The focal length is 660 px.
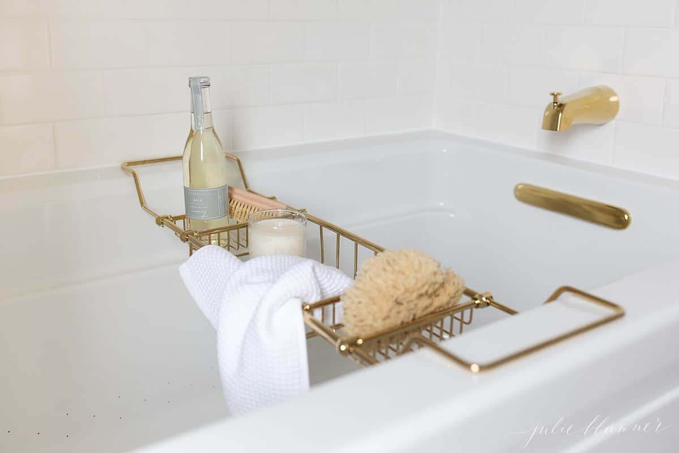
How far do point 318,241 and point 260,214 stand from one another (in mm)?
412

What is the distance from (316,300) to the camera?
0.68 metres

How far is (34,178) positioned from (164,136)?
258 millimetres

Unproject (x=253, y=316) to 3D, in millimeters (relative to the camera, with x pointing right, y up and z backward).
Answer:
(-86, -90, -661)

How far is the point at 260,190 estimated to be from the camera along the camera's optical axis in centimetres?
133

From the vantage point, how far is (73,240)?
1094 mm

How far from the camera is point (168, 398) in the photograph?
123 centimetres

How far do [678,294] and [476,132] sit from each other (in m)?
1.00

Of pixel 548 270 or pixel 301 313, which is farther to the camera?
pixel 548 270

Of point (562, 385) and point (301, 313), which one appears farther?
point (301, 313)

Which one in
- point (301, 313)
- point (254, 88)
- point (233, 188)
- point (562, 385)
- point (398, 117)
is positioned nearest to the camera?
point (562, 385)

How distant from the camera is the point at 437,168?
1595 millimetres

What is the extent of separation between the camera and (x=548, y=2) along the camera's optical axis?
4.66 feet

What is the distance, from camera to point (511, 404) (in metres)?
0.50

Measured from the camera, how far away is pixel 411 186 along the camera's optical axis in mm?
1556

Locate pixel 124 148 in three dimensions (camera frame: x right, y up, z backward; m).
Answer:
(-0.41, 0.15, -1.26)

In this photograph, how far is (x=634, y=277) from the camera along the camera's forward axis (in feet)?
2.35

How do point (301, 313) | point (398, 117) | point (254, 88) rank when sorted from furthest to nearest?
point (398, 117) > point (254, 88) > point (301, 313)

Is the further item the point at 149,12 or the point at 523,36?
the point at 523,36

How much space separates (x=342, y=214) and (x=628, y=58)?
65cm

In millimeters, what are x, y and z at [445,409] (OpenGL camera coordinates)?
(75, -130, -470)

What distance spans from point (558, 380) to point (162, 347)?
853 mm

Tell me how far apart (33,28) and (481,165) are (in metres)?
0.94
